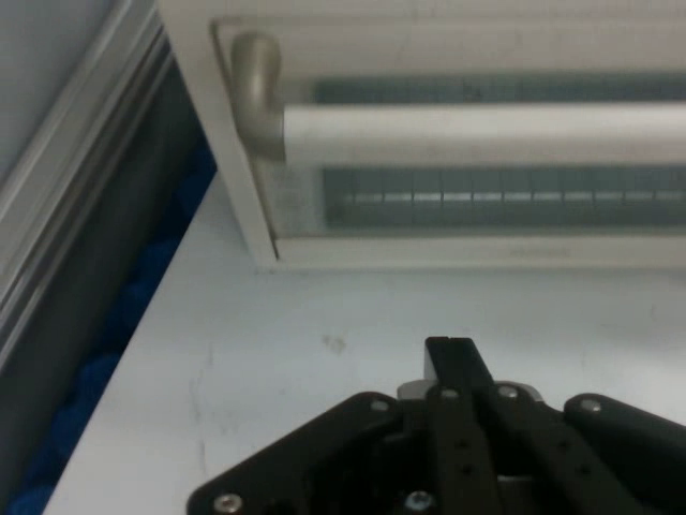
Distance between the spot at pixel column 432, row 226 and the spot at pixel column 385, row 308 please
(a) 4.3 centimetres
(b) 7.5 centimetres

b

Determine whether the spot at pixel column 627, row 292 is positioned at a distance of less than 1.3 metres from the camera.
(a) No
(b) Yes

b

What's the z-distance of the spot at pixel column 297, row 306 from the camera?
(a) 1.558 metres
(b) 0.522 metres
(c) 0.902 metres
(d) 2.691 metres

b

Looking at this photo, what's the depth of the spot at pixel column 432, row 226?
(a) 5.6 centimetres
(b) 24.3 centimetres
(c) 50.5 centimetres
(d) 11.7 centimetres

c

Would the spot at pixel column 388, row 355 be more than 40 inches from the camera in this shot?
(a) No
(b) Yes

a

